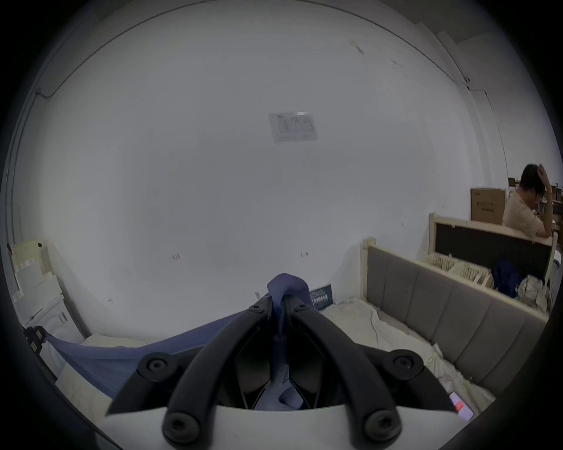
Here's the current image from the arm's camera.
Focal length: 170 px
Now determine: point (230, 251) or point (411, 203), which is farther from the camera?
Point (411, 203) is deeper.

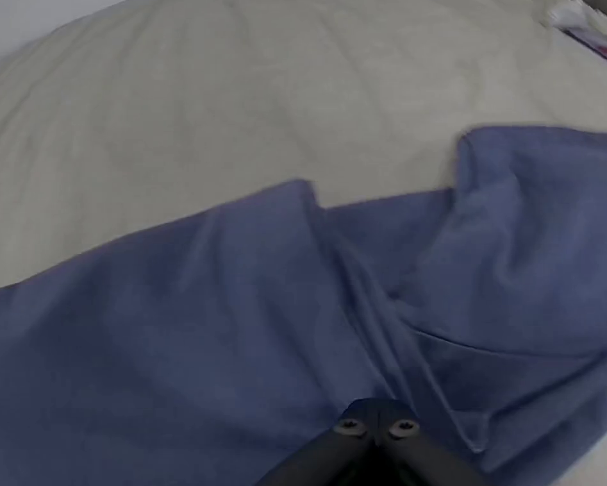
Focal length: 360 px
Now determine: point (214, 152) or point (488, 59), which is farther from the camera?
Point (488, 59) is deeper.

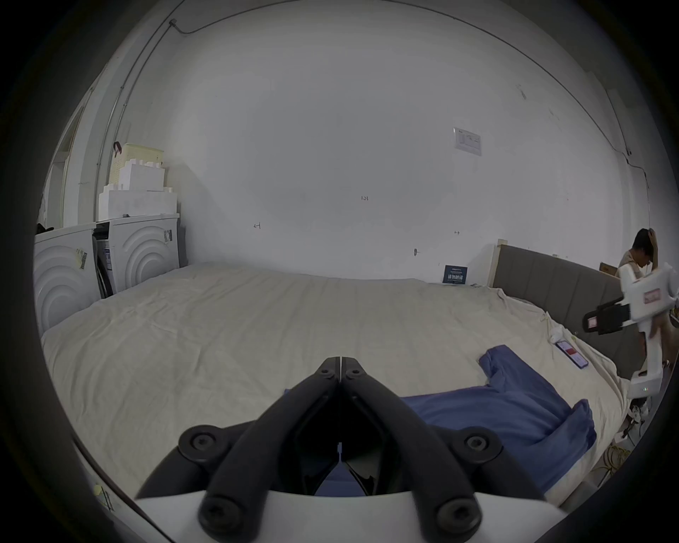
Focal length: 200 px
Now determine: point (366, 95) or point (479, 373), which is farther from the camera?
Point (366, 95) is deeper.

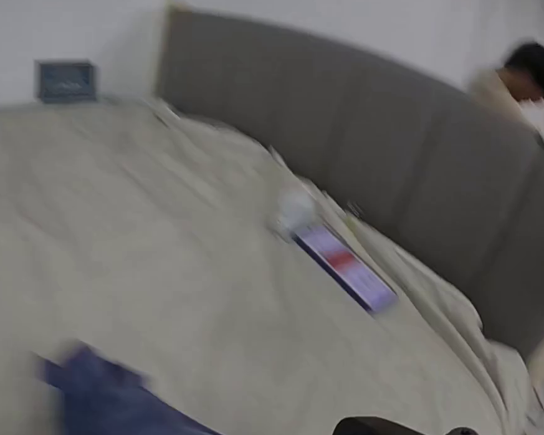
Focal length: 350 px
Now determine: point (248, 293) or point (238, 57), which is farther from the camera?
Point (238, 57) is deeper.

